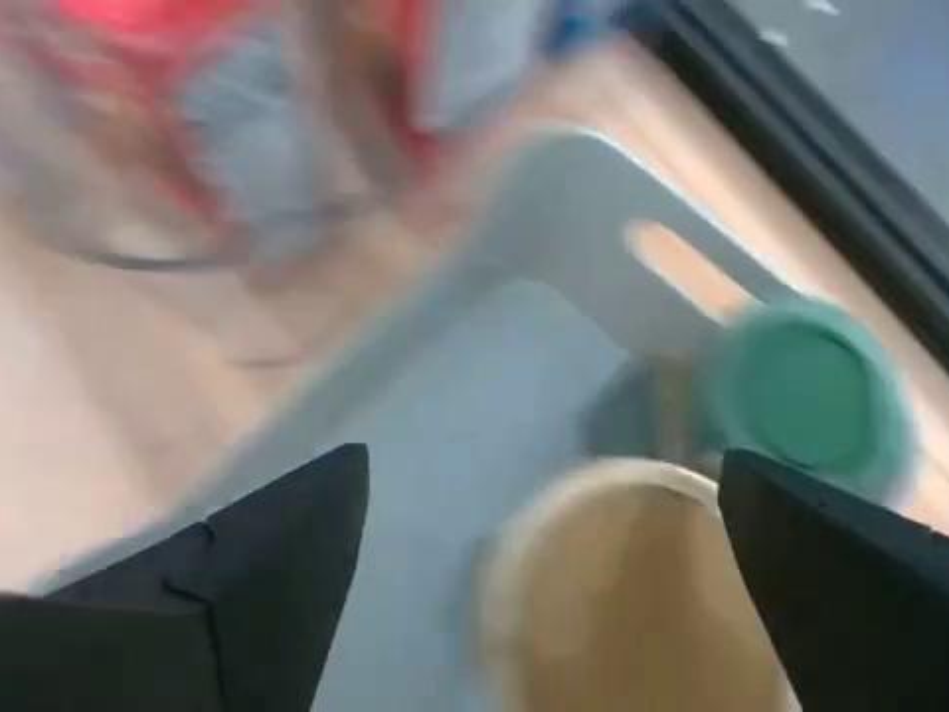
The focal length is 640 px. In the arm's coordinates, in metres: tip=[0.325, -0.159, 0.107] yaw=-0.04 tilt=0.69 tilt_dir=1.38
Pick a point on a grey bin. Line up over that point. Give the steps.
Grey bin: at (465, 398)
Where the gripper would land: (484, 522)
Offset right in the image ≈ -0.008 m
Offset up in the image ≈ 0.043 m
Image right, in the arm's axes = (cos(yaw), sin(yaw)) = (cos(-0.04), sin(-0.04)) = (0.999, -0.040)
Image up, in the arm's axes = (-sin(yaw), cos(yaw)) = (0.040, 0.999)
Move = offset right × image right + offset up × image up = -0.008 × (0.999, -0.040) + 0.043 × (0.040, 0.999) = (-0.006, 0.043) m
Goal = tip + move = (0.325, -0.159) + (-0.006, 0.043) = (0.319, -0.116) m
Length of the move = √((-0.006)² + 0.043²) = 0.043 m
Lined up already (within 0.02 m)? 0.043 ≥ 0.02, so no
